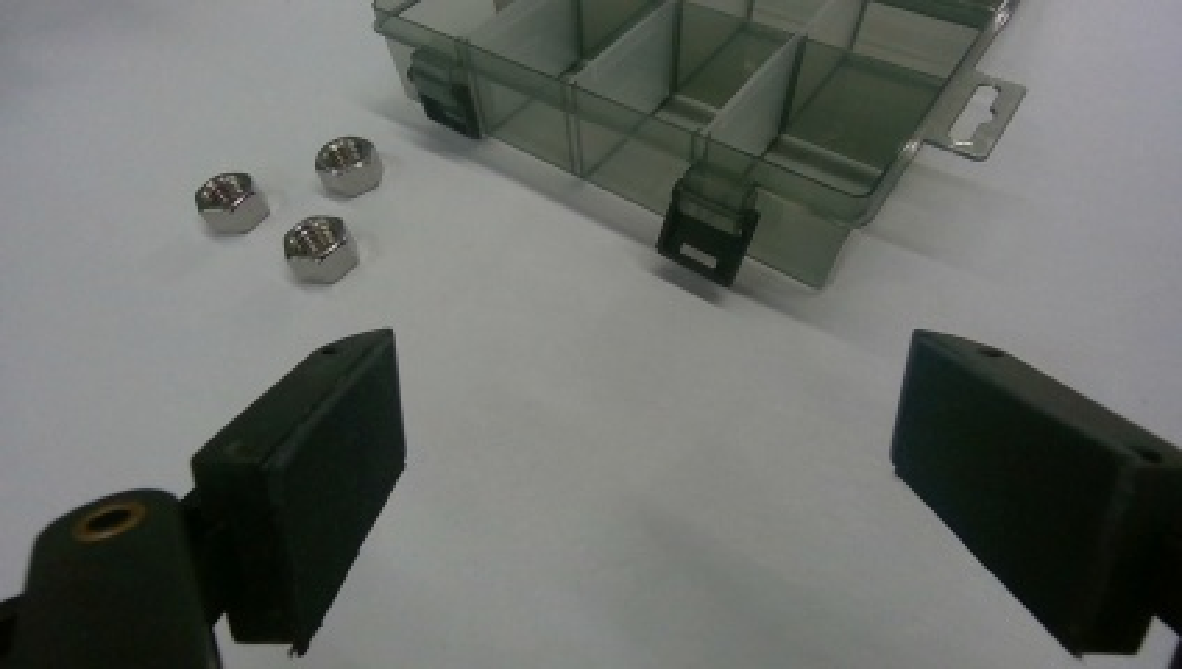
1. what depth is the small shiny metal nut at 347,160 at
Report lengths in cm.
approximately 23.2 cm
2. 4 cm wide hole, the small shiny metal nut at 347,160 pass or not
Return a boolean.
true
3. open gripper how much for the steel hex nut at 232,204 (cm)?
approximately 1.9 cm
